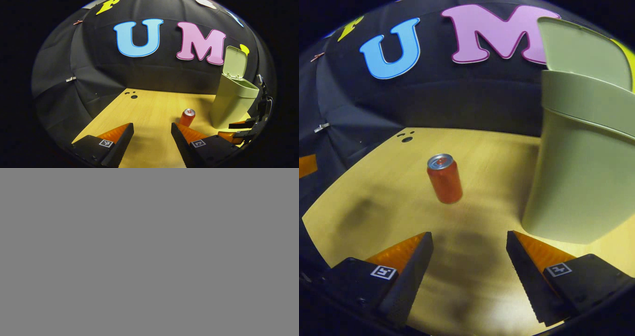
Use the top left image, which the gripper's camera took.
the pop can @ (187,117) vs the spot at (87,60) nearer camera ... pop can @ (187,117)
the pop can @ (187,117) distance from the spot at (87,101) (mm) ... 816
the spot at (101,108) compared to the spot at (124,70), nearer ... spot at (124,70)
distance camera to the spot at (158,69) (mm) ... 557
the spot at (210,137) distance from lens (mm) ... 60
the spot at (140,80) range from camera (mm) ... 650
